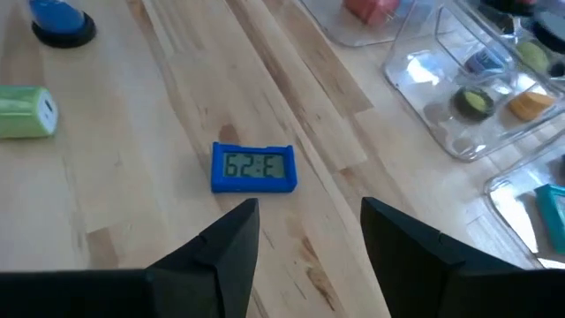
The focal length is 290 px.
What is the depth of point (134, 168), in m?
0.205
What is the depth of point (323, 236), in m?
0.211
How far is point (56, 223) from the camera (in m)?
0.176
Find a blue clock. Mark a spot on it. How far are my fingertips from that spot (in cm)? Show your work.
Where the fingertips would meet: at (315, 207), depth ≈ 10.9 cm
Blue clock: at (253, 166), depth ≈ 21.4 cm
Forward = object depth - fingertip depth = 21.4 - 10.9 = 10.5 cm
Right of the fingertips ≈ -3.6 cm
Down from the fingertips ≈ -1.3 cm
Straight-line distance = √(forward² + right² + down²) = √(10.5² + (-3.6)² + (-1.3)²) = 11.2 cm
